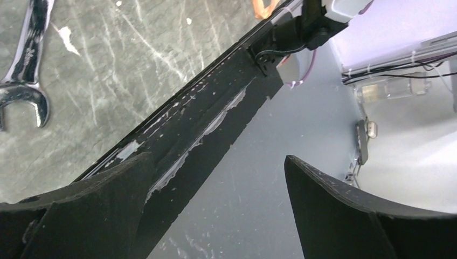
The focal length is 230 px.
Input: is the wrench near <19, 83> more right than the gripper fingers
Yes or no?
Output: no
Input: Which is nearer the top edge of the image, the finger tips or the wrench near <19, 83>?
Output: the wrench near <19, 83>
